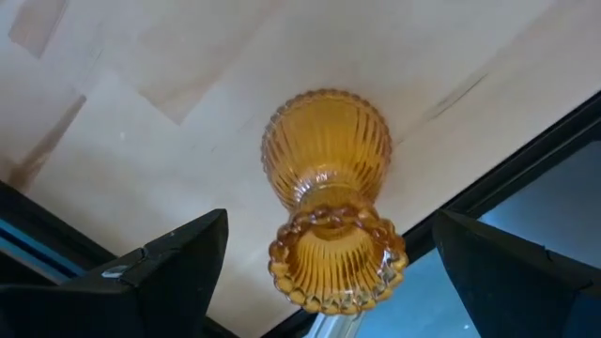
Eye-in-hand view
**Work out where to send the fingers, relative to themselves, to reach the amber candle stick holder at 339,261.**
About 0.002 m to the right, 0.004 m down and 0.016 m back.

